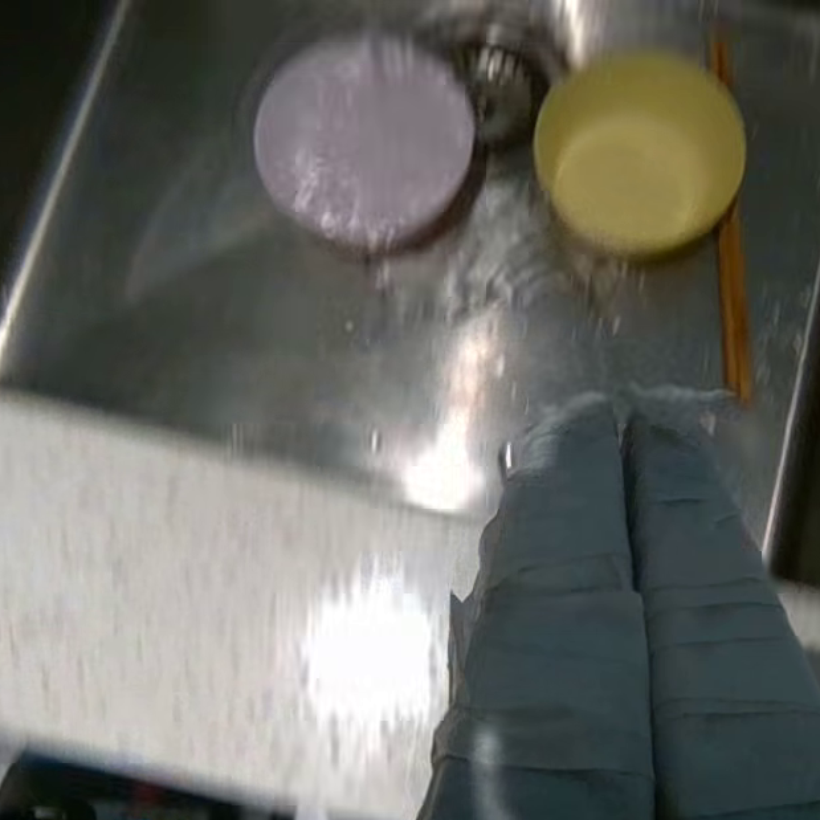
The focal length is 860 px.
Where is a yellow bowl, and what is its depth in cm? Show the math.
Position in the image: (637, 130)
Endpoints: (551, 200), (734, 104)
Size in pixels = √((734 - 551)² + (200 - 104)²) = 207 px
Actual size ≈ 11.9 cm
Depth = focal length × actual size / size in pixels = 860 × 11.9 / 207 = 49.4 cm
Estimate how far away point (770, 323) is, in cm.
50.5
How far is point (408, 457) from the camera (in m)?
0.479
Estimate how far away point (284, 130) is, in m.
0.480
